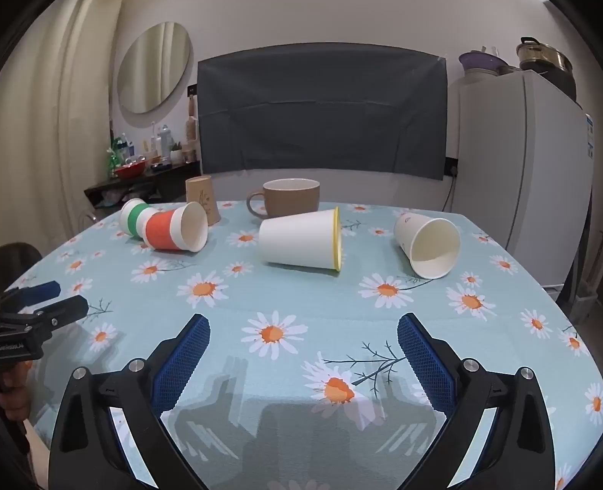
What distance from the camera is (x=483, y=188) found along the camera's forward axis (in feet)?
2.22

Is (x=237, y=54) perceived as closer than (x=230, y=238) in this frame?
No

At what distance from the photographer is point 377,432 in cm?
10.6

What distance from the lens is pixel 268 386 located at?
142mm

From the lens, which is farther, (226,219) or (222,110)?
(222,110)

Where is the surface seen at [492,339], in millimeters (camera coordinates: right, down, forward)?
(186, 90, 157)

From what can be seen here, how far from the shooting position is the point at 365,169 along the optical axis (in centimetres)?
96.3

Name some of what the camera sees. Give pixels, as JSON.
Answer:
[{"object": "fridge", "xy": [530, 164]}]

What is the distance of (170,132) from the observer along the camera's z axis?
0.99 m

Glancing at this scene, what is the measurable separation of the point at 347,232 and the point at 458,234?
18.5 cm

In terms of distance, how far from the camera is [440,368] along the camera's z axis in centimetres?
6.4

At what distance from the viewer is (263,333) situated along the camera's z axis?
0.621ft

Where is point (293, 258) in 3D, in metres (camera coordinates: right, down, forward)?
(-0.009, 0.015, 0.265)

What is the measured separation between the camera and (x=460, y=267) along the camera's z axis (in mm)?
277

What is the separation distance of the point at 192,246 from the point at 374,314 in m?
0.26

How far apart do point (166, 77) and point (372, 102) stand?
107.0 centimetres

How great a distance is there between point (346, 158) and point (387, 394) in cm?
95.9

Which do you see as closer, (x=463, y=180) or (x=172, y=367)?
(x=172, y=367)
